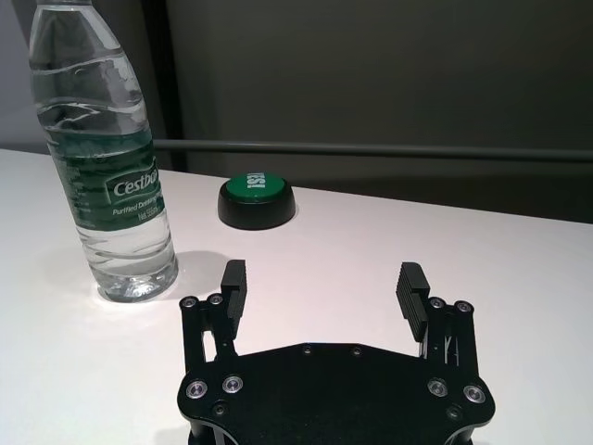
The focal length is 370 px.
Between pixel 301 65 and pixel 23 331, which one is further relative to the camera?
pixel 301 65

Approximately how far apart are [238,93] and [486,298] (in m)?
0.727

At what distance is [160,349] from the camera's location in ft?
0.790

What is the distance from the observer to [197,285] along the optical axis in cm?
29.8

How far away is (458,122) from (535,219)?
0.490 meters

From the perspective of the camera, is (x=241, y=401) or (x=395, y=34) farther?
(x=395, y=34)

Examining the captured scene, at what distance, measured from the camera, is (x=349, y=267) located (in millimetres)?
319

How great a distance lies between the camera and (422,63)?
0.760m

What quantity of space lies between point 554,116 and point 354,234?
68.7 centimetres

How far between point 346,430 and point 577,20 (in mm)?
912

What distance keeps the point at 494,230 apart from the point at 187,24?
29.44 inches

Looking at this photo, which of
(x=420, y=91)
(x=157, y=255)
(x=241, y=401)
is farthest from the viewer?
(x=420, y=91)

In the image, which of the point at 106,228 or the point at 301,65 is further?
the point at 301,65

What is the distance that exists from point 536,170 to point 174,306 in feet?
2.899

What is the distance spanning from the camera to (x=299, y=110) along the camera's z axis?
2.777 ft

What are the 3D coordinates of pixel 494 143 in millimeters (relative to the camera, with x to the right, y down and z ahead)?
(445, -189, 825)

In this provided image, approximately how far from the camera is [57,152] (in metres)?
0.215

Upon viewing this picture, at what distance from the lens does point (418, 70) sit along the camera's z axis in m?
0.769

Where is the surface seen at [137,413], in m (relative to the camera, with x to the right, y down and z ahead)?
(-0.090, 0.104, 0.203)

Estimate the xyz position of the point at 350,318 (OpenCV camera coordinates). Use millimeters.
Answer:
(38, 67, 265)

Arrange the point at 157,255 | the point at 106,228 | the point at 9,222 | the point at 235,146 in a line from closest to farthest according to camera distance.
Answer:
the point at 106,228, the point at 157,255, the point at 9,222, the point at 235,146

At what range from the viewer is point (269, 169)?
94.7cm

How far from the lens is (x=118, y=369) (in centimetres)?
22.8
